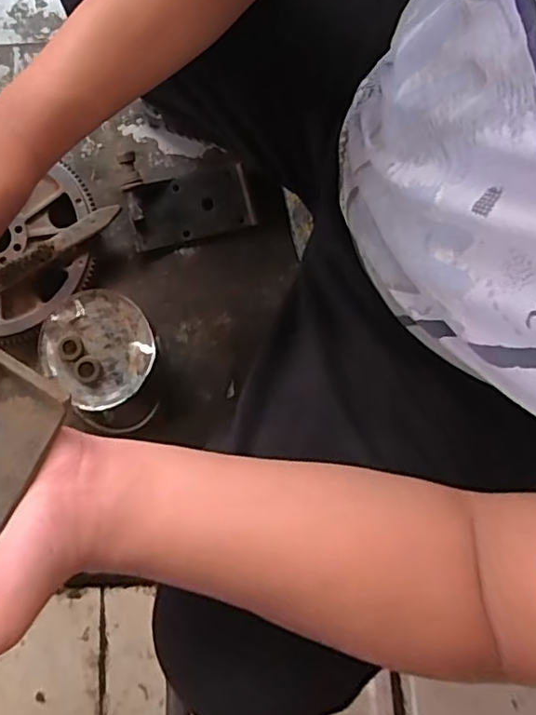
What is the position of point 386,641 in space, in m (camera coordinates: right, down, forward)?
(0.054, 0.137, 0.368)

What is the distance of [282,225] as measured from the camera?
892mm

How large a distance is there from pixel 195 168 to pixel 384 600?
0.692 m

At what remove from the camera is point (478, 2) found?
0.826 feet

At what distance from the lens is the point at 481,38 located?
264 millimetres

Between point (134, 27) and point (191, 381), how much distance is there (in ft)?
1.981

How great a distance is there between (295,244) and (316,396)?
430 millimetres

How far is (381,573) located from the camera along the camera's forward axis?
1.193ft

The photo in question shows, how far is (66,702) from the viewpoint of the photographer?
0.872m

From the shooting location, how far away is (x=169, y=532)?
345 millimetres

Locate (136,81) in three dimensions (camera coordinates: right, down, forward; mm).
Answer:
(-97, -208, 370)

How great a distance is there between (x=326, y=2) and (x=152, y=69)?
0.231 meters

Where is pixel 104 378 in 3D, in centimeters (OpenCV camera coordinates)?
(-21.4, 2.0, 72.4)

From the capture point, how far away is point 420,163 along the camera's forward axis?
365 millimetres

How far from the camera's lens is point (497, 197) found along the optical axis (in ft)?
0.980

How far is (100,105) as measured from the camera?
362 millimetres
